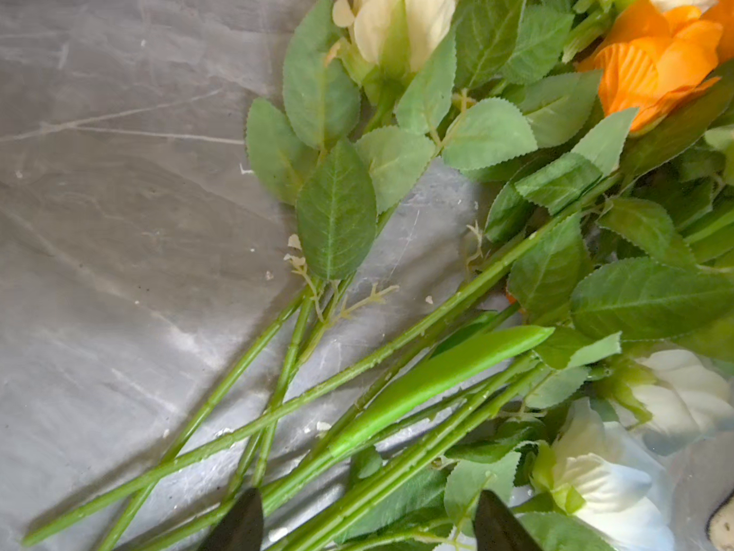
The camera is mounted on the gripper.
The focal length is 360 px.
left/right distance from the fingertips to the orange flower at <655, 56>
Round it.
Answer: 14 centimetres right
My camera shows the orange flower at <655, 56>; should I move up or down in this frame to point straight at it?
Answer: Up
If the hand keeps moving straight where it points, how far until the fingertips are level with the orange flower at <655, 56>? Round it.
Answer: 14 centimetres
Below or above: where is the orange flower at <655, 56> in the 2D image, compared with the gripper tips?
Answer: Above
